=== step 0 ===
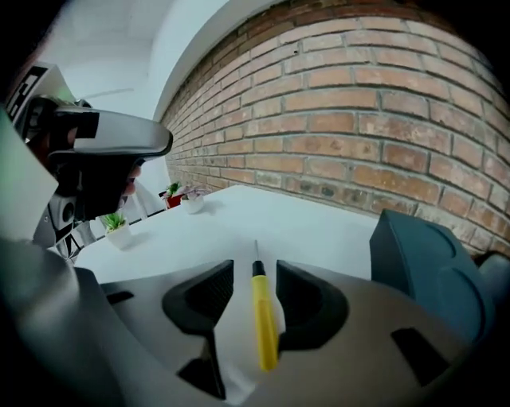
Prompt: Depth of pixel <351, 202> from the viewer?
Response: 25.2 centimetres.

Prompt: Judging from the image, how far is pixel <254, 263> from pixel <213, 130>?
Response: 59.6 centimetres.

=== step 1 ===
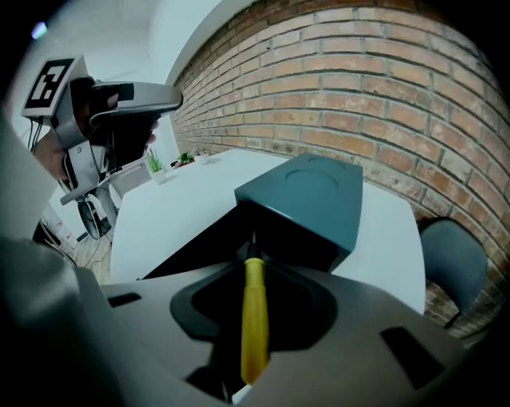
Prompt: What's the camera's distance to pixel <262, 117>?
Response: 43.0 centimetres.

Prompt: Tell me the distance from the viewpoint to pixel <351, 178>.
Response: 16.5 centimetres.

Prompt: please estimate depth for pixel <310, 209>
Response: 11.9 centimetres.

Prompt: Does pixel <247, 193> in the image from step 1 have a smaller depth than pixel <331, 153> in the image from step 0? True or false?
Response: True.

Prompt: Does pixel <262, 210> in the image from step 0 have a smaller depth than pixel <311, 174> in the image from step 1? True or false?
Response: False.

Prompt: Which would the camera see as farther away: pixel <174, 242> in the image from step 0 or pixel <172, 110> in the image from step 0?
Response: Pixel <172, 110> in the image from step 0.

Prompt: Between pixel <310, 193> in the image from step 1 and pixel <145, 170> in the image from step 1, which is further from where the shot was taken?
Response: Pixel <145, 170> in the image from step 1.

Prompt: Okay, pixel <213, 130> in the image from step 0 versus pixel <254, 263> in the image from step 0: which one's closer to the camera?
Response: Pixel <254, 263> in the image from step 0.

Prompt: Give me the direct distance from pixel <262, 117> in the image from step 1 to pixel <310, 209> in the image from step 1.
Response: 47.3 centimetres.

